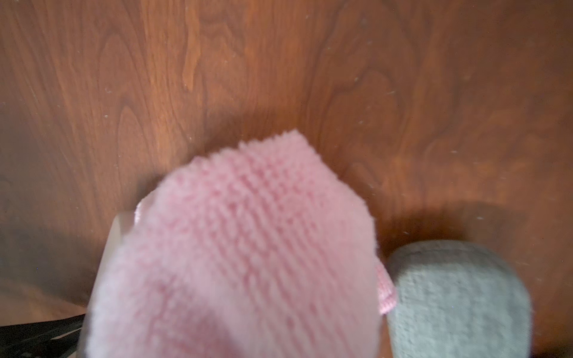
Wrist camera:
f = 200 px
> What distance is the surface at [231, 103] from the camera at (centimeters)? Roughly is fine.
11 cm
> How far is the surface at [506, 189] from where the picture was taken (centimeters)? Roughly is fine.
11 cm
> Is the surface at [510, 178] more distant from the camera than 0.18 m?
No
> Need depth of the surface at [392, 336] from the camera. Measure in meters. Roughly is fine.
0.12 m
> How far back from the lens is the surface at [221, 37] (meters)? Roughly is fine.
0.10 m
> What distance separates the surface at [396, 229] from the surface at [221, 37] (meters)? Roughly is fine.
0.14 m
